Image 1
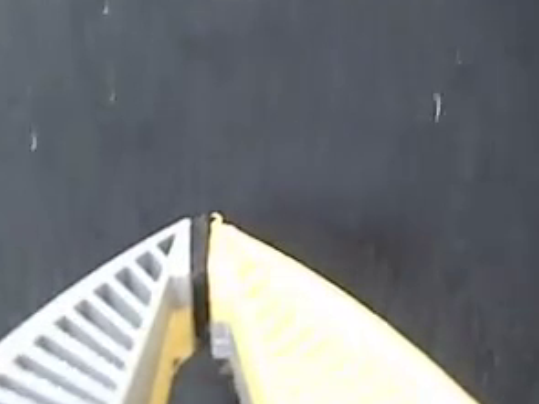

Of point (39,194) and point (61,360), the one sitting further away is point (39,194).
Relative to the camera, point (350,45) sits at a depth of 5.7 inches.
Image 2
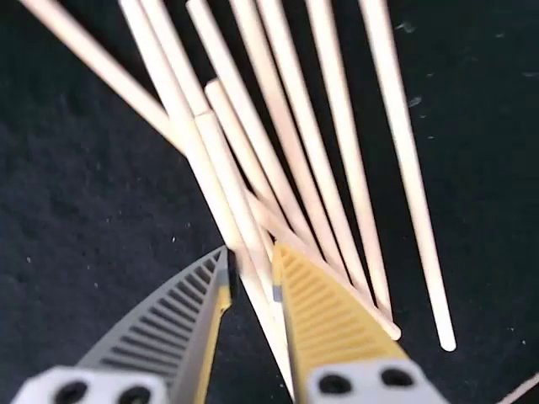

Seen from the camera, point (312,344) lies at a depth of 3.4 inches.
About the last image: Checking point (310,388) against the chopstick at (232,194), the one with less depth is point (310,388).
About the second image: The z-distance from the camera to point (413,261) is 5.7 inches.
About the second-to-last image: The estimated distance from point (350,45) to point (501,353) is 2.3 inches.
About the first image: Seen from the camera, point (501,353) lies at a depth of 5.6 inches.
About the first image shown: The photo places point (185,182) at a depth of 5.5 inches.
